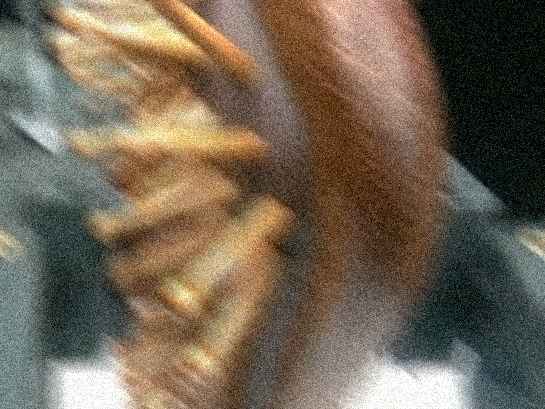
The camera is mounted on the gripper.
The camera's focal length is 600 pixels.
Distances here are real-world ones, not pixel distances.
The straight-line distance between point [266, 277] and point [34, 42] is 176.1 centimeters.
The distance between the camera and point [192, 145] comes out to 8.4 centimeters.
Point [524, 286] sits 7.8 centimeters from the camera.
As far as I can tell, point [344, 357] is 8.0 centimeters from the camera.
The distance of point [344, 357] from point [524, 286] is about 2.4 centimeters.
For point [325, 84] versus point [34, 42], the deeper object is point [34, 42].
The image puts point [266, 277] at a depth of 8.3 centimeters.
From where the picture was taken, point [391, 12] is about 6.6 centimeters away.
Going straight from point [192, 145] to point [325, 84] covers 2.5 centimeters.
